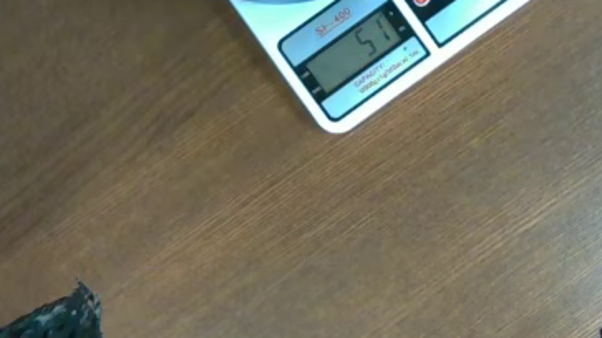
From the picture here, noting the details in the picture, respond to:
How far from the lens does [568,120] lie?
0.298 m

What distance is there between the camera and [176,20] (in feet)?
1.095

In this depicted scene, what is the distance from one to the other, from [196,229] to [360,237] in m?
0.096

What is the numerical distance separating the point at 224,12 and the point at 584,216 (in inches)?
9.62

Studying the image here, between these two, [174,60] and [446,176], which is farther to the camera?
[174,60]

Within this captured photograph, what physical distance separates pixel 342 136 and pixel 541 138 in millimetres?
116

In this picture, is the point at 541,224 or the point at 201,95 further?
the point at 201,95

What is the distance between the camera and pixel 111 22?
340mm

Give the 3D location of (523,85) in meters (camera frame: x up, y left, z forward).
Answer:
(0.049, -0.130, 0.302)

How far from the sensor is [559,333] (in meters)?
0.294

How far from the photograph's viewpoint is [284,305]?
0.317 metres

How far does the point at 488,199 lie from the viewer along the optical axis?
303 millimetres

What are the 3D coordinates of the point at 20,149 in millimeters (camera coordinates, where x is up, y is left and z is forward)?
(12, 168, 344)

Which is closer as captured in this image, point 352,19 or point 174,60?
point 352,19

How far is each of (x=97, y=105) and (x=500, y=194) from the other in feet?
0.807

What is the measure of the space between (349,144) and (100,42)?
6.51 inches

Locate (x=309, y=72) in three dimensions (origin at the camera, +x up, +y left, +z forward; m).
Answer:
(0.054, -0.005, 0.301)

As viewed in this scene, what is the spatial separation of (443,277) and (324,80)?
131 mm

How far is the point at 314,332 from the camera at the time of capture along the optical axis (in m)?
0.314

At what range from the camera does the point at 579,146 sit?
296 mm

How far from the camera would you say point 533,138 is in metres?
0.300
